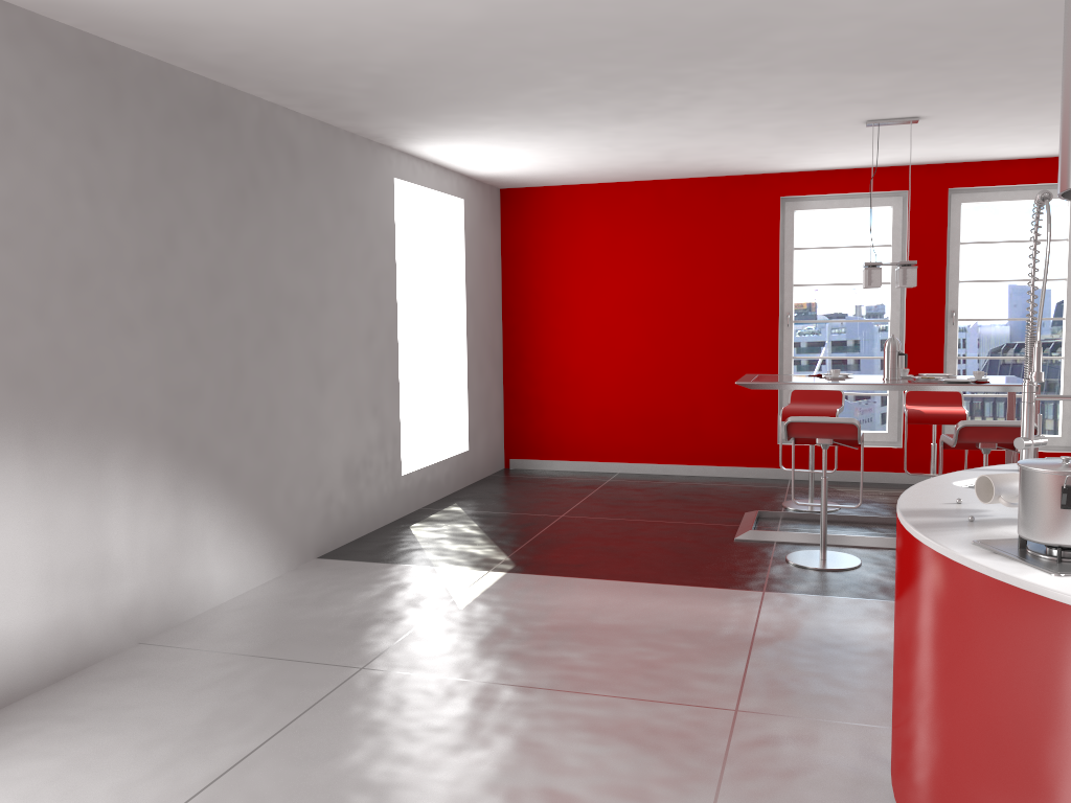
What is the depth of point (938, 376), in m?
6.012
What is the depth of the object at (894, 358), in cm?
582.3
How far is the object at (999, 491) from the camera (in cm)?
249.8
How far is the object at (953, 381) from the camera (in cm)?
550.9
